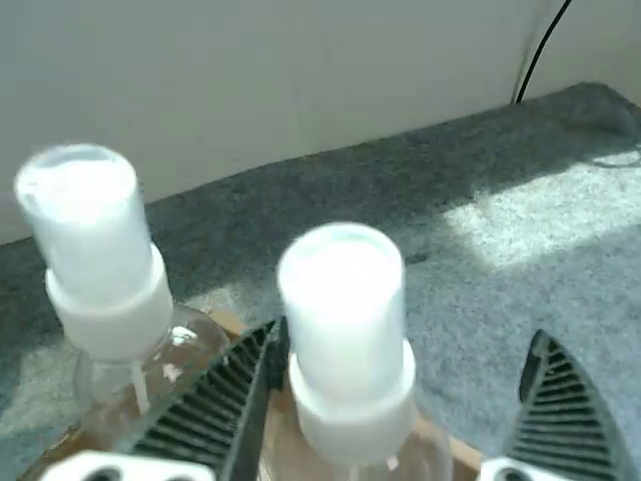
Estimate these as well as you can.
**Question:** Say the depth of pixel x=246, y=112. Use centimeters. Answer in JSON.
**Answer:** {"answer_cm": 30.1}

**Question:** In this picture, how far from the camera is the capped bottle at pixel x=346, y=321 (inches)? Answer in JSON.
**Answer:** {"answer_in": 2.4}

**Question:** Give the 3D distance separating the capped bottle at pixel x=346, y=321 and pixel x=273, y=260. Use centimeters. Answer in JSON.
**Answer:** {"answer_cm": 21.0}

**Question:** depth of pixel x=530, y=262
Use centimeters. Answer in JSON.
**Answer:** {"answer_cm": 25.4}

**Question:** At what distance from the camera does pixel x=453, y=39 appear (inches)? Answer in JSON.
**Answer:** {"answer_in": 12.5}

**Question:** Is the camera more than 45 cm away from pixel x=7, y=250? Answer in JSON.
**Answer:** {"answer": false}

